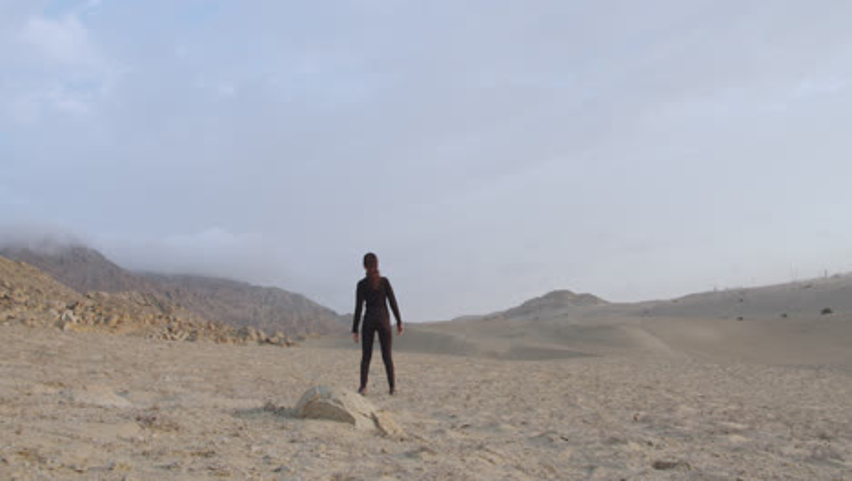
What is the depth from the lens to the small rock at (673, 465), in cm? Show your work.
Opposite edges: (651, 464), (690, 466)
Actual size parallel to the image plane ≈ 27.5 cm
Size in pixels = √((690 - 651)² + (466 - 464)²) = 39 px
Focal length ≈ 610 px
Distance = focal length · actual size / size in pixels = 610 · 27.5 / 39 = 430.1 cm
